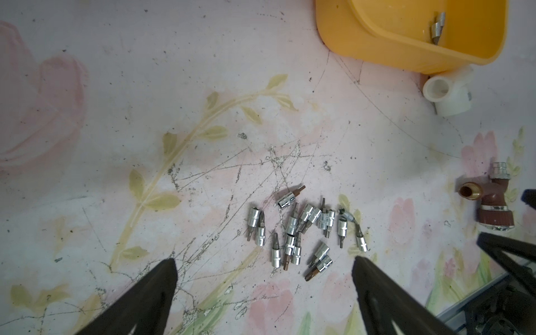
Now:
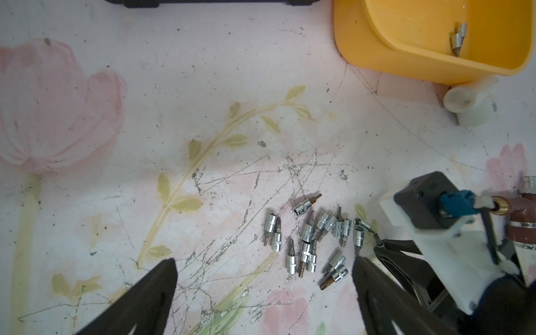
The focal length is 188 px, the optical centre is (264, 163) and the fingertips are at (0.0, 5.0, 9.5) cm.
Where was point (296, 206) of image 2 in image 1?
[279, 199]
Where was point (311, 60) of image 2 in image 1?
[293, 47]
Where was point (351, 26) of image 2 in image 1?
[333, 11]
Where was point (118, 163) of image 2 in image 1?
[83, 160]
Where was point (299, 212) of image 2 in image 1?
[282, 205]
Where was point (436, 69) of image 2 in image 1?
[416, 58]
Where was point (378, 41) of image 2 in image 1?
[360, 27]
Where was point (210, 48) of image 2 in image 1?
[182, 32]
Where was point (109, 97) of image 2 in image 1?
[67, 86]
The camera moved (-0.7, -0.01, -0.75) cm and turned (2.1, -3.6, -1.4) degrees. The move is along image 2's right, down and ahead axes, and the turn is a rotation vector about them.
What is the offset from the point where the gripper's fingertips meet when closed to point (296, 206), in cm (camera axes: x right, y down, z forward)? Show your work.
Match in image 1: (279, 199)
Lens distortion: small
Without the rotation = (279, 199) rotated by (-2.1, 3.6, 1.4) degrees = (290, 207)
Parallax in x = 290 − 296 = -6 px, too small to triangulate
Estimated depth ≈ 21.3 cm
Right of the camera ≈ 3.6 cm
Down from the camera ≈ 4.6 cm
Offset = (right, down, depth) − fingertips = (3.6, 4.6, 21.3) − (0.0, 5.0, 9.5) = (3.6, -0.4, 11.8) cm
Between the fingers? no
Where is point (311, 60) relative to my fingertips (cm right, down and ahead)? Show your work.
Match in image 1: (293, 47)
Lens distortion: small
Without the rotation = (293, 47) rotated by (-2.1, 3.6, 1.4) degrees = (307, 56)
Parallax in x = 307 − 311 = -4 px, too small to triangulate
Estimated depth ≈ 22.4 cm
Right of the camera ≈ 5.6 cm
Down from the camera ≈ -11.5 cm
Offset = (right, down, depth) − fingertips = (5.6, -11.5, 22.4) − (0.0, 5.0, 9.5) = (5.6, -16.5, 12.9) cm
Between the fingers? no
